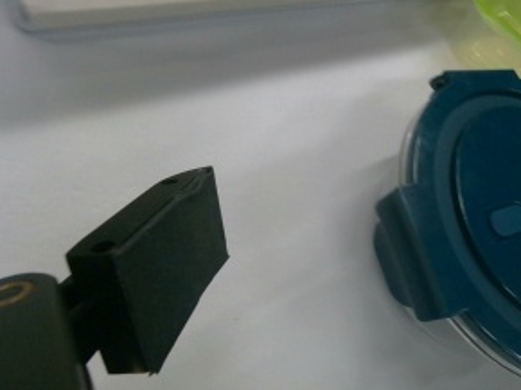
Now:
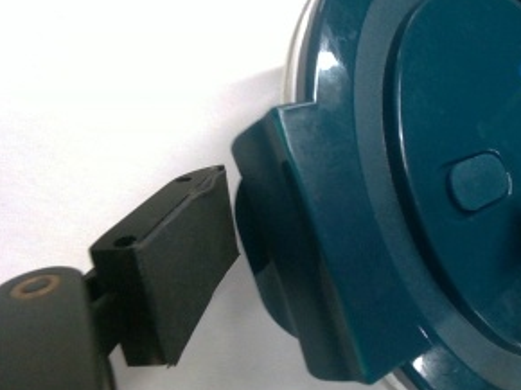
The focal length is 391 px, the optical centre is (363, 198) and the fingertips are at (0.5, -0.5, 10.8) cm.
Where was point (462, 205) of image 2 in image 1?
[499, 233]
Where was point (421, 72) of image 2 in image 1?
[472, 161]
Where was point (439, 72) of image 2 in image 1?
[482, 161]
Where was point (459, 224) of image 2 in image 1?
[497, 244]
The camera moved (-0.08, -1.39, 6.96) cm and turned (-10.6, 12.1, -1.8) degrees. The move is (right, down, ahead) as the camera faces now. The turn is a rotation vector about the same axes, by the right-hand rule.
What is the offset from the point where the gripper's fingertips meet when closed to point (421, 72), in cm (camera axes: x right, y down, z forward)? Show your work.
Match in image 1: (472, 161)
Lens distortion: small
Without the rotation = (472, 161) rotated by (10.6, -12.1, 1.8) degrees = (391, 91)
Shift in x = 391 - 421 = -30 px
Pixels from centre = 391 - 363 = 28 px
Depth = (focal length * move right - pixels from centre * move ahead) / shift = (391 * (-0.08) - 28 * 6.96) / (-30) = (-31.28 - 194.88) / (-30) = -226.16 / (-30) = 7.5 cm
Right of the camera = (x - centre x) * depth / focal length = (421 - 363) * 7.5 / 391 = 1.1 cm
Down from the camera = (y - centre y) * depth / focal length = (72 - 198) * 7.5 / 391 = -2.4 cm
From the fingertips = (right, down, depth) - fingertips = (1.1, -2.4, 7.5) - (0.5, -0.5, 10.8) = (0.6, -1.9, -3.3) cm
Would the fingertips close on that exact spot? no
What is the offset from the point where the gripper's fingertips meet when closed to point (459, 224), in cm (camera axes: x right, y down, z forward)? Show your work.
Match in image 1: (497, 244)
Lens distortion: small
Without the rotation = (497, 244) rotated by (10.6, -12.1, 1.8) degrees = (409, 173)
Shift in y = 173 - 224 = -51 px
Pixels from centre = 173 - 198 = -25 px
Depth = (focal length * move down - pixels from centre * move ahead) / shift = (391 * (-1.39) - (-25) * 6.96) / (-51) = (-543.49 - (-174)) / (-51) = -369.49 / (-51) = 7.2 cm
Right of the camera = (x - centre x) * depth / focal length = (459 - 363) * 7.2 / 391 = 1.8 cm
Down from the camera = (y - centre y) * depth / focal length = (224 - 198) * 7.2 / 391 = 0.5 cm
From the fingertips = (right, down, depth) - fingertips = (1.8, 0.5, 7.2) - (0.5, -0.5, 10.8) = (1.3, 1.0, -3.6) cm
Would the fingertips close on that exact spot? maybe
